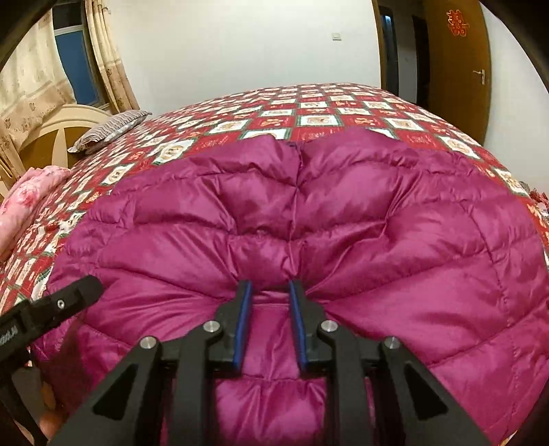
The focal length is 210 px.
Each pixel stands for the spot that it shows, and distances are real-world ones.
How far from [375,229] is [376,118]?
15.61 inches

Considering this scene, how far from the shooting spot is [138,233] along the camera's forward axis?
128 mm

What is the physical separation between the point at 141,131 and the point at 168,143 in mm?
566

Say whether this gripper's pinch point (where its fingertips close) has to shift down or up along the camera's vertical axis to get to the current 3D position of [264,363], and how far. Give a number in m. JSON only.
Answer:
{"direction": "down", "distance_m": 0.025}

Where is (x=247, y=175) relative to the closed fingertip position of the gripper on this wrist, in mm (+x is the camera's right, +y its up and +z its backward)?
(-16, 76, -9)

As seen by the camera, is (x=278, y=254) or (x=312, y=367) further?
(x=278, y=254)

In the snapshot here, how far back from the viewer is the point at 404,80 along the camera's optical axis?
2.42 metres

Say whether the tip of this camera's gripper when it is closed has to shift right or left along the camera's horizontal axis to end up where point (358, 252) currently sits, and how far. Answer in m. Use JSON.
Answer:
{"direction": "right", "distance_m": 0.049}

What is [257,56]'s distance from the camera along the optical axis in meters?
1.45

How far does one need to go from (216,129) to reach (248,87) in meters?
1.73

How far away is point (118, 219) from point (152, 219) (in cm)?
4.4

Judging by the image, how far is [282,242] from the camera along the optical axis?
0.410 feet

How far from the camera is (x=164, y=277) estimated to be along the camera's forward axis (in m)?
0.11

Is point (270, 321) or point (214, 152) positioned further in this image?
point (214, 152)

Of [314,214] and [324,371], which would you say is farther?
[314,214]

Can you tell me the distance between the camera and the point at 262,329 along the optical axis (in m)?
0.11

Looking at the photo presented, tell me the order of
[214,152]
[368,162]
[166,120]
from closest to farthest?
[368,162] → [214,152] → [166,120]

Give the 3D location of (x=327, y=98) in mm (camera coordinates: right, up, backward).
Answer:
(187, 432, -555)

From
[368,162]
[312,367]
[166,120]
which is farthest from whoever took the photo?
[166,120]

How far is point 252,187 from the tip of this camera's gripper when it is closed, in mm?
67

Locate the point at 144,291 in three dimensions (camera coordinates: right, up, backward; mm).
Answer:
(-72, -33, -104)

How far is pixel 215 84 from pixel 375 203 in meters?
2.19

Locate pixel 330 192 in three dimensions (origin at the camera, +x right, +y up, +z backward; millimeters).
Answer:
(38, 26, -125)

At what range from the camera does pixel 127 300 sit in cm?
9.7

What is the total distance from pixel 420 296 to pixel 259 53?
7.195 ft

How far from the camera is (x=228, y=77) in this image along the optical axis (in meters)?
1.60

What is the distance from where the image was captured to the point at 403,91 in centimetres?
256.3
